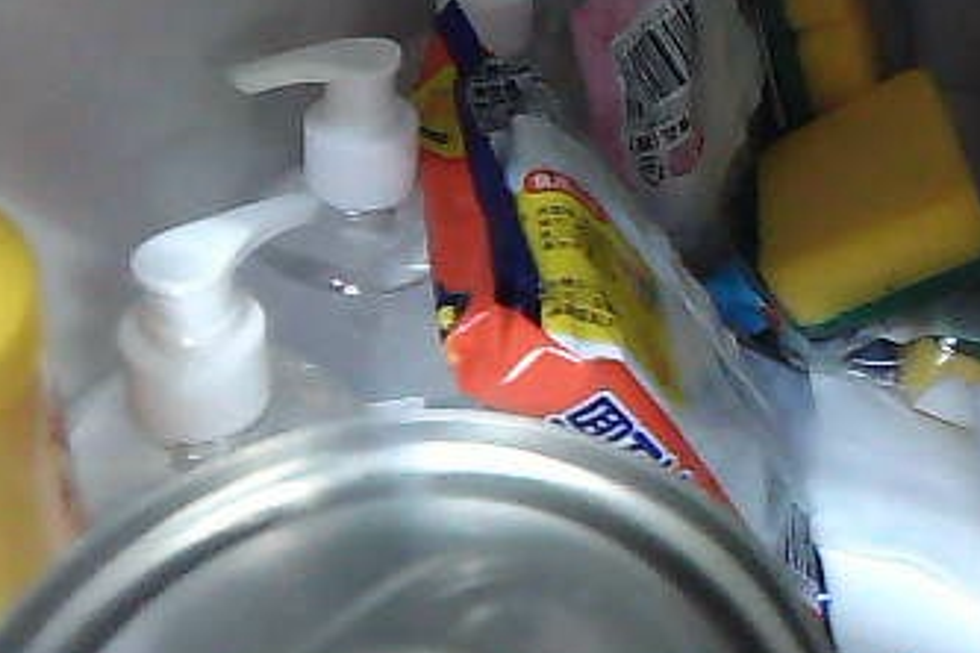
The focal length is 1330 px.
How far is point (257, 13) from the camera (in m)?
0.362
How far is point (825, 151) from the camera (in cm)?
47.4
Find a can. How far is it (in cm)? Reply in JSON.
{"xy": [439, 642], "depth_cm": 10.0}
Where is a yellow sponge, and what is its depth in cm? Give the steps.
Position in the image: (872, 210)
Opposite edges: (760, 248), (963, 156)
Span in pixels = √((963 − 760)² + (248 − 156)²) = 223 px
Real span ≈ 7.1 cm
Distance from the camera = focal length × real span ÷ span in pixels = 1330 × 7.1 ÷ 223 = 42.3 cm
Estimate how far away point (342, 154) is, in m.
0.338
